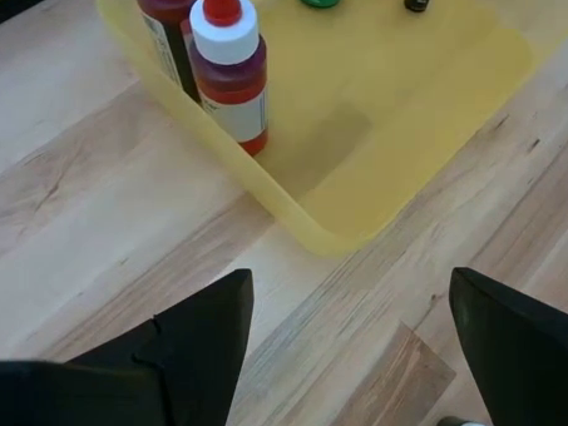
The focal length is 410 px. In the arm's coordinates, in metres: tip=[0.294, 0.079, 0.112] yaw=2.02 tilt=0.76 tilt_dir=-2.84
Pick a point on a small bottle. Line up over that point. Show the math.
Small bottle: pixel (227, 50)
Going straight down, the gripper lands at: (305, 339)
Error right in the picture ~ -0.043 m
Error up in the picture ~ 0.100 m
Picture right, in the arm's axes = (cos(yaw), sin(yaw)) = (cos(2.02), sin(2.02)) = (-0.434, 0.901)
Picture up, in the arm's axes = (-sin(yaw), cos(yaw)) = (-0.901, -0.434)
Move = error right * picture right + error up * picture up = -0.043 * (-0.434, 0.901) + 0.100 * (-0.901, -0.434) = (-0.071, -0.082) m
Goal = tip + move = (0.294, 0.079) + (-0.071, -0.082) = (0.223, -0.003) m
Distance to move = sqrt((-0.071)**2 + (-0.082)**2) = 0.108 m
Lined up already (within 0.02 m)? 0.108 >= 0.02, so no
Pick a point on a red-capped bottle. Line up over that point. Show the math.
Red-capped bottle: pixel (173, 28)
Going straight down, the gripper lands at: (305, 339)
Error right in the picture ~ -0.074 m
Error up in the picture ~ 0.134 m
Picture right, in the arm's axes = (cos(yaw), sin(yaw)) = (cos(2.02), sin(2.02)) = (-0.434, 0.901)
Picture up, in the arm's axes = (-sin(yaw), cos(yaw)) = (-0.901, -0.434)
Move = error right * picture right + error up * picture up = -0.074 * (-0.434, 0.901) + 0.134 * (-0.901, -0.434) = (-0.089, -0.125) m
Goal = tip + move = (0.294, 0.079) + (-0.089, -0.125) = (0.205, -0.046) m
Distance to move = sqrt((-0.089)**2 + (-0.125)**2) = 0.153 m
Lined up already (within 0.02 m)? 0.153 >= 0.02, so no
